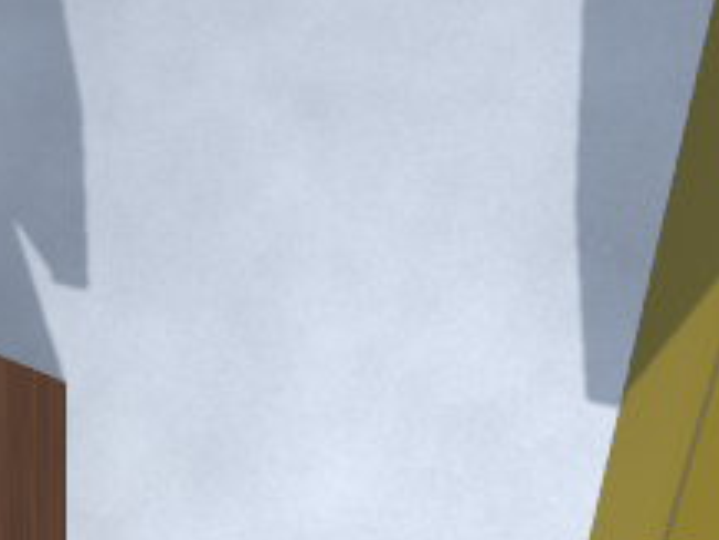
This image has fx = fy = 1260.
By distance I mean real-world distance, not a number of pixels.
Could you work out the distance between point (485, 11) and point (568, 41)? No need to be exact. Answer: Approximately 14 millimeters
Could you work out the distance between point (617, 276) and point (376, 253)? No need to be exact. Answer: Approximately 37 millimeters
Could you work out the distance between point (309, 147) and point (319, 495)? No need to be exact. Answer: Approximately 55 millimeters
